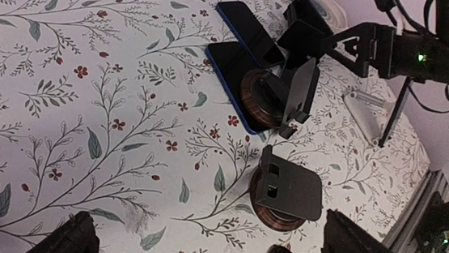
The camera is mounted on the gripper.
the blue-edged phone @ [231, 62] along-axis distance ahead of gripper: 316 mm.
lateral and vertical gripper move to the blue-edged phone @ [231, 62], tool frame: Right by 32 mm / down by 47 mm.
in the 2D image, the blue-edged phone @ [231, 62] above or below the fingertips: Above.
